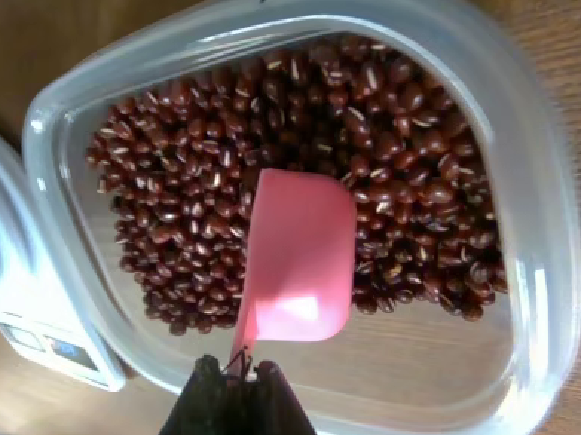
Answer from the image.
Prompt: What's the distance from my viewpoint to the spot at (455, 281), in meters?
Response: about 0.149 m

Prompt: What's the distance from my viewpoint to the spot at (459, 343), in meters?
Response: about 0.192 m

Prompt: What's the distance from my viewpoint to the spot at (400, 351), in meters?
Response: about 0.206 m

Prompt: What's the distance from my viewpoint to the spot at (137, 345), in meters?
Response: about 0.178 m

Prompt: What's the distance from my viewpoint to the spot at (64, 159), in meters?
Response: about 0.164 m

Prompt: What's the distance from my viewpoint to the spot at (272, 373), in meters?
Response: about 0.085 m

